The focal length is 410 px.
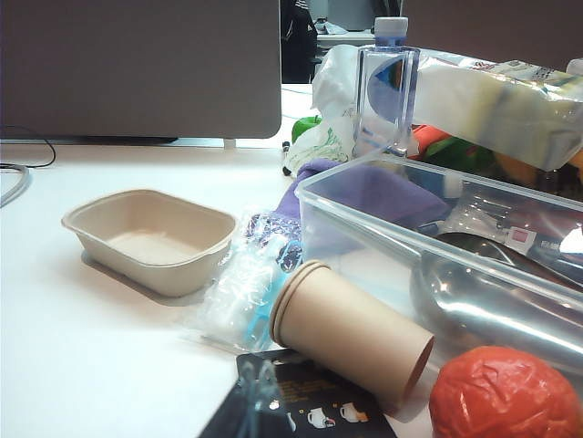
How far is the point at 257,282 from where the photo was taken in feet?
1.176

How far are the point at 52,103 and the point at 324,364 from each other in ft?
2.475

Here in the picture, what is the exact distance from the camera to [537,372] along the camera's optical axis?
21.8 centimetres

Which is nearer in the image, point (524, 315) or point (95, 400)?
point (524, 315)

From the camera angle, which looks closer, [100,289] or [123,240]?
[100,289]

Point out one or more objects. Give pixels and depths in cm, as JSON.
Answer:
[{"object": "beige pulp tray", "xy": [150, 237], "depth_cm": 48.8}, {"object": "metal ice scoop", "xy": [473, 305], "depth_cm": 27.7}]

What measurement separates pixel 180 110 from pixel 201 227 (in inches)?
15.27

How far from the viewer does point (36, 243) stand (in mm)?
482

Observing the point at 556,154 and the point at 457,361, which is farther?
the point at 556,154

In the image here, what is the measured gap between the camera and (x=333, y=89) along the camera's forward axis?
1.493 ft

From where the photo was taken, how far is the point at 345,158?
1.663ft

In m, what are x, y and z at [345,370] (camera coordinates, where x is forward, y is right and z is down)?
(0.277, 0.031, 0.100)

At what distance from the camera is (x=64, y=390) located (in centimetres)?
29.6

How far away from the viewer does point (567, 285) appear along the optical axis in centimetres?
33.2

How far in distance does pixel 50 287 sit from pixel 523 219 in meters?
0.447

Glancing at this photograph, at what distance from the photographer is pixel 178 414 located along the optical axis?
27.9 centimetres

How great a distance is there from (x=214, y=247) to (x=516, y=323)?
24.7 cm

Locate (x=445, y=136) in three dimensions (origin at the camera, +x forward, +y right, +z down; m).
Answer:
(0.522, 0.184, -0.105)
